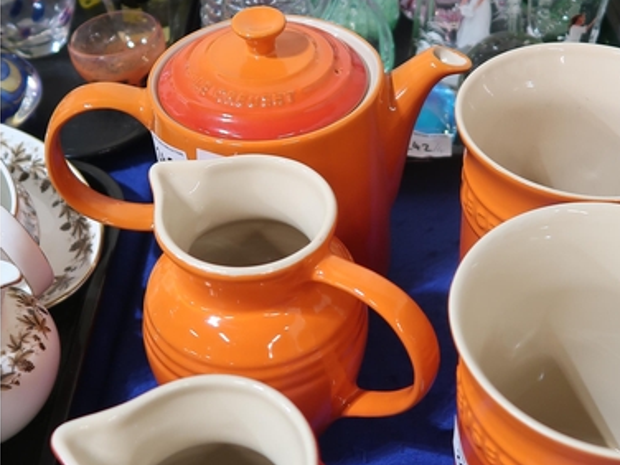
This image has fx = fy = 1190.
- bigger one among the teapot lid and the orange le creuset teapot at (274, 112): orange le creuset teapot
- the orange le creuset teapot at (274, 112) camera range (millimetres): 586
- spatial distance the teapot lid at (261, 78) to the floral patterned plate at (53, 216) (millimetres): 188
